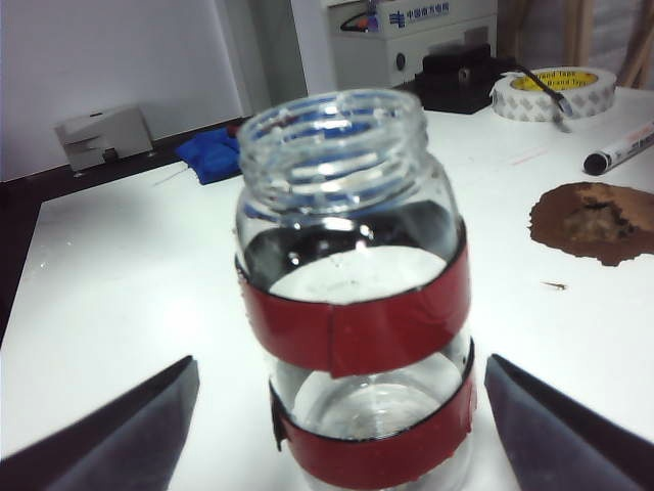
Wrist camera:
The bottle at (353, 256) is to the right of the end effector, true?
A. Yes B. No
A
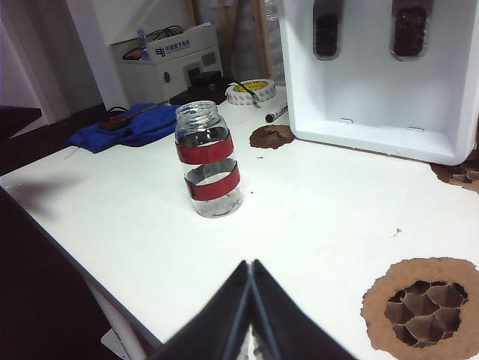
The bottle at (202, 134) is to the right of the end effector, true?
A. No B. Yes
A
